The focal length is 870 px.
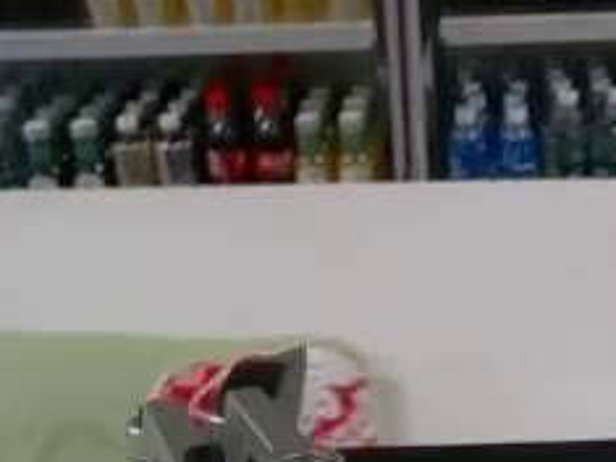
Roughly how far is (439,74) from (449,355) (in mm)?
977

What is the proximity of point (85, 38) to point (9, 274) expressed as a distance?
0.96 metres

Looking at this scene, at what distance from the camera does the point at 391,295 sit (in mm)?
435

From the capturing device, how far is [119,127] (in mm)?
1478

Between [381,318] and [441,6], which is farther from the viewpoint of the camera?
[441,6]

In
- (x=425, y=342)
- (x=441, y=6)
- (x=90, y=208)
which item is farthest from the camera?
(x=441, y=6)

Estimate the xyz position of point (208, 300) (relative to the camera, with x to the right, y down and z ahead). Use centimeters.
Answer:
(-4.6, 3.4, 44.9)

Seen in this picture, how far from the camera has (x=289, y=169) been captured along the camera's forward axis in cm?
145.1

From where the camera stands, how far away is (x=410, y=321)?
1.355 ft

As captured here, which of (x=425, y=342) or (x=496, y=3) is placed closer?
(x=425, y=342)

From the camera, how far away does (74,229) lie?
54.5 centimetres

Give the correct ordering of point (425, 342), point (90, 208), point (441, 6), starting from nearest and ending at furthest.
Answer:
point (425, 342), point (90, 208), point (441, 6)

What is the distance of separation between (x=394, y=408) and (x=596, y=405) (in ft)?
0.27

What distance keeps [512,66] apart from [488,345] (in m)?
1.25

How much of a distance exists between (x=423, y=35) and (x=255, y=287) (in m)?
0.86

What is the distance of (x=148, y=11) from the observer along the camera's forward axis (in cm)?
139.7

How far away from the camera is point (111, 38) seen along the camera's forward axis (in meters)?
1.38

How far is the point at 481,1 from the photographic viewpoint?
1.31 m

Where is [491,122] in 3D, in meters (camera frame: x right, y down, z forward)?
(0.307, -0.182, 1.426)

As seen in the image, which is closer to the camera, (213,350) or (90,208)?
(213,350)

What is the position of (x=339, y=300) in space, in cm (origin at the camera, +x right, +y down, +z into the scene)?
(1.7, 3.4, 43.5)

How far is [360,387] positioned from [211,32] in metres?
1.06

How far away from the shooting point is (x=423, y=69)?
1.25 m
